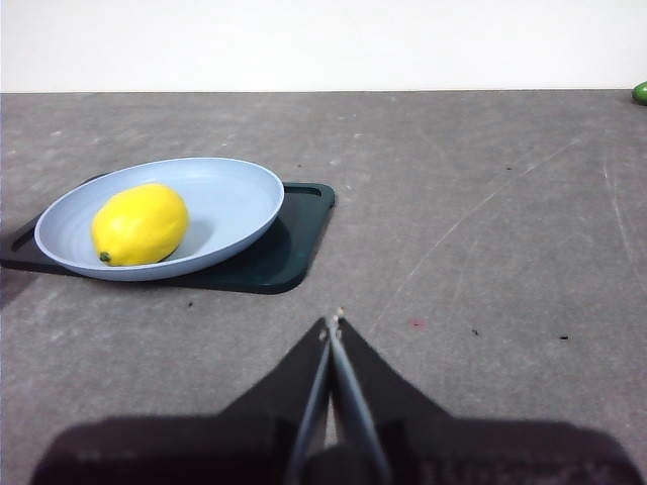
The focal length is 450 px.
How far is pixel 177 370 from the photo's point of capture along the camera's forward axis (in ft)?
0.912

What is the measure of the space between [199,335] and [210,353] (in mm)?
19

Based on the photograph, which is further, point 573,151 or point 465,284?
point 573,151

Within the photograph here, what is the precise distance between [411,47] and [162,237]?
52.5 cm

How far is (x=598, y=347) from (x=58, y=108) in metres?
0.816

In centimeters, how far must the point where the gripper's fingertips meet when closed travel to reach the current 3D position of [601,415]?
18.9

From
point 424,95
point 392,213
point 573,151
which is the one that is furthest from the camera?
point 424,95

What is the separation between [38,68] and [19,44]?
0.046 m

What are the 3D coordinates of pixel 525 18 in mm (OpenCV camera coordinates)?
(273, -315, 647)

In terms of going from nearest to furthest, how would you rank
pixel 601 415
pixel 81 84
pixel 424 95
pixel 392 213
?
pixel 601 415 → pixel 392 213 → pixel 424 95 → pixel 81 84

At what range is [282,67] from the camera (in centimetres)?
74.0

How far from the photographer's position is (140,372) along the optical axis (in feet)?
0.914

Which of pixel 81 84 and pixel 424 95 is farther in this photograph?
pixel 81 84

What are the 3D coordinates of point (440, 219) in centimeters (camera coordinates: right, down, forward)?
(9.6, -1.9, 40.3)

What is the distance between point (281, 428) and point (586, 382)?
0.812ft

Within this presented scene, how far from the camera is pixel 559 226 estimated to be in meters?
0.382

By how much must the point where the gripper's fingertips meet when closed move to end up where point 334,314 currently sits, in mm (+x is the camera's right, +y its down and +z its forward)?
(1, 21, 187)

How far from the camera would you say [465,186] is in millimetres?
451

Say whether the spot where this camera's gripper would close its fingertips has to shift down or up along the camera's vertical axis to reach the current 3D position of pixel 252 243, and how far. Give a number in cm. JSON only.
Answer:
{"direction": "up", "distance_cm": 2.8}

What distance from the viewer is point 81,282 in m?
0.357

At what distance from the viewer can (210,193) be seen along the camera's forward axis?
1.452ft

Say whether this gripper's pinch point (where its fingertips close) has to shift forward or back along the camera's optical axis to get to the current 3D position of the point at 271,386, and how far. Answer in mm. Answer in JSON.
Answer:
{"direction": "back", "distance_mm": 34}

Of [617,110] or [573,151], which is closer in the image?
[573,151]

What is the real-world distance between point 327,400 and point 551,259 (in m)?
0.286

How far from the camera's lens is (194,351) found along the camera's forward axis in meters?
0.290

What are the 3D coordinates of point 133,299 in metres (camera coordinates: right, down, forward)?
(-0.145, 0.043, 0.335)

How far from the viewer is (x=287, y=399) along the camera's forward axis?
84 mm
